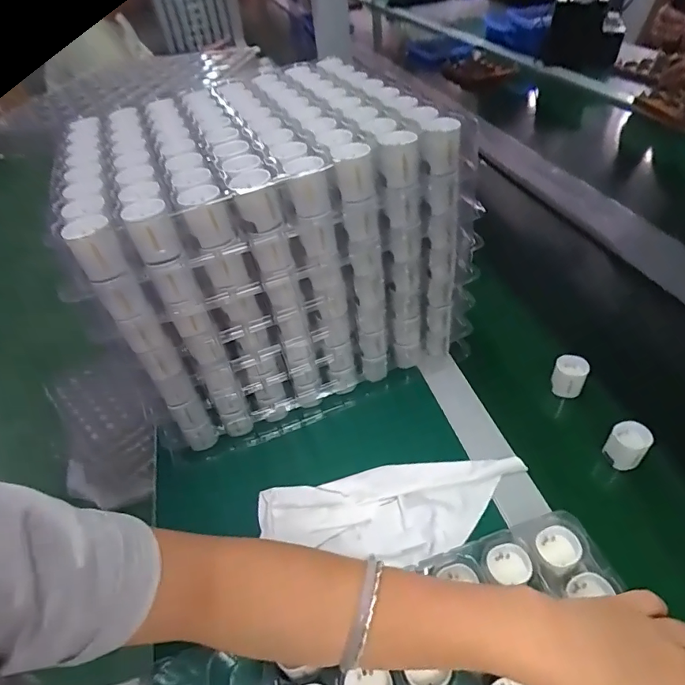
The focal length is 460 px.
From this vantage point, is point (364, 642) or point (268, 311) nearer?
point (364, 642)

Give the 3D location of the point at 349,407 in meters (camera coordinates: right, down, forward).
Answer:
(0.007, 0.071, 0.502)

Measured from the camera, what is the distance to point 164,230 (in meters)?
0.319

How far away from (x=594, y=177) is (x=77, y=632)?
1449 mm

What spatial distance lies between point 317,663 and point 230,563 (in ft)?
0.266

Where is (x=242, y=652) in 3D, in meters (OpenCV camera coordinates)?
(-0.064, 0.198, 0.295)

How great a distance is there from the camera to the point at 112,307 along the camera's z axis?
0.342 m

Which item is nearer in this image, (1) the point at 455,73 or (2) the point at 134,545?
(2) the point at 134,545

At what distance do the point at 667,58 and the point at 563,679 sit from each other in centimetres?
131.6

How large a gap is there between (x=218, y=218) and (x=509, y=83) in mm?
1299

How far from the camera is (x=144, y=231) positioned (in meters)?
0.320

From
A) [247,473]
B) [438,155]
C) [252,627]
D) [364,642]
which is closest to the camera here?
[364,642]

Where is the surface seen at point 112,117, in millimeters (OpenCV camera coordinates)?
(-246, -241, 493)

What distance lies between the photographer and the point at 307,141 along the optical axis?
0.385 metres

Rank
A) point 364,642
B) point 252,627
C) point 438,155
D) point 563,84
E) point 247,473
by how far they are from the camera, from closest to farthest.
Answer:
point 364,642
point 252,627
point 438,155
point 247,473
point 563,84

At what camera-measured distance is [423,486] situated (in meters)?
0.411

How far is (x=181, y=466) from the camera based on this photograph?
0.468 m

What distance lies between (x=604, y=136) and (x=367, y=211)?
1109mm

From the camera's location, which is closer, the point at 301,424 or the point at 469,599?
the point at 469,599

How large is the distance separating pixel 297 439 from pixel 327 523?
0.108 meters

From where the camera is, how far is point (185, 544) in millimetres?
314

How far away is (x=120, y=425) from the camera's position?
1120 millimetres

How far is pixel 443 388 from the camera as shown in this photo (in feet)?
1.767
